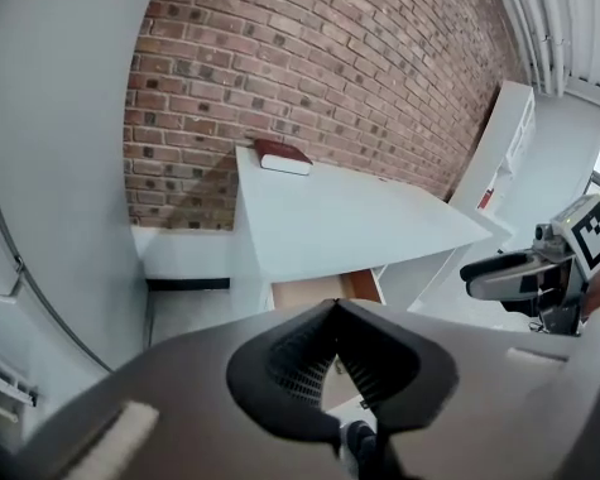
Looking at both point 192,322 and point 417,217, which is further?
point 192,322

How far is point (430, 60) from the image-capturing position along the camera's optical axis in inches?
22.39

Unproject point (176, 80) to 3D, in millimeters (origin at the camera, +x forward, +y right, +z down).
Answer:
(442, -424, -479)

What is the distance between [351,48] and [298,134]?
42.0 cm

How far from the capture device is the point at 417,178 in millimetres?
1117

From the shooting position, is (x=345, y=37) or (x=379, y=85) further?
(x=379, y=85)

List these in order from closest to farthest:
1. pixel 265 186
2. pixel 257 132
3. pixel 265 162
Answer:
pixel 265 186
pixel 265 162
pixel 257 132

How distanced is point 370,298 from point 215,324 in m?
0.759

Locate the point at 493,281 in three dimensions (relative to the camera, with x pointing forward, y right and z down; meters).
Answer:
(0.139, 0.196, 0.053)

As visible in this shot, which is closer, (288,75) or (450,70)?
(288,75)

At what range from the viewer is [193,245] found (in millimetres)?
829

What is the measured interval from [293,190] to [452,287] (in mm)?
1765

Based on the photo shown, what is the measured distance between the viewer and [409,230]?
1.573 ft

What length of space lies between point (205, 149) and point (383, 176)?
918mm

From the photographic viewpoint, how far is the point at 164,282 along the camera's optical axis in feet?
2.923

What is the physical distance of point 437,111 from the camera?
0.800 m

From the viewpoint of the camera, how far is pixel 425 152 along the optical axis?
98.3cm

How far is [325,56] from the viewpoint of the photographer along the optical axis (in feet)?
1.662

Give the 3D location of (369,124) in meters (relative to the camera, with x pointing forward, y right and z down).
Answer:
(0.750, 0.315, -0.544)

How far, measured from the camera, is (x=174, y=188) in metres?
0.681

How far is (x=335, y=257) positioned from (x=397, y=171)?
98.9cm

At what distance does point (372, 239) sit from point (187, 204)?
2.369 ft

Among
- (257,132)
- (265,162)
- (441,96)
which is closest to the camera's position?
(265,162)
